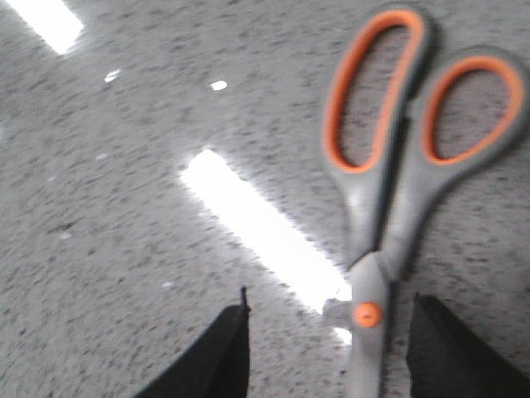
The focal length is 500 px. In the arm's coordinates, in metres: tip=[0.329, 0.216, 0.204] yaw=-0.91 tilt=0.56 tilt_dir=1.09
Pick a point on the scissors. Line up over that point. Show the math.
Scissors: pixel (390, 191)
Going straight down, the gripper lands at: (384, 312)
Offset right in the image ≈ 0.006 m
Offset up in the image ≈ 0.046 m
Image right, in the arm's axes = (cos(yaw), sin(yaw)) = (cos(-0.91), sin(-0.91)) = (0.614, -0.790)
Image up, in the arm's axes = (-sin(yaw), cos(yaw)) = (0.790, 0.614)
Move = offset right × image right + offset up × image up = 0.006 × (0.614, -0.790) + 0.046 × (0.790, 0.614) = (0.040, 0.024) m
Goal = tip + move = (0.329, 0.216) + (0.040, 0.024) = (0.369, 0.240) m
Length of the move = √(0.040² + 0.024²) = 0.047 m
Lined up to begin with (within 0.02 m)? 0.047 ≥ 0.02, so no
